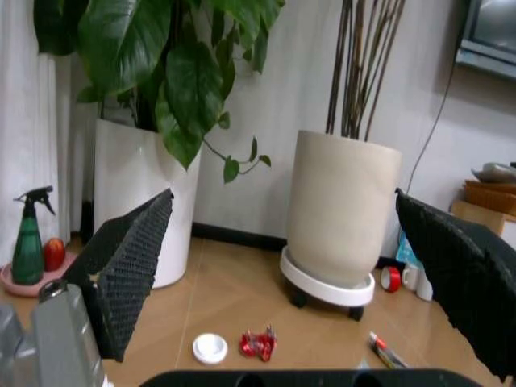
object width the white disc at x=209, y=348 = 4 inches.
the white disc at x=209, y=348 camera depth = 28 inches.
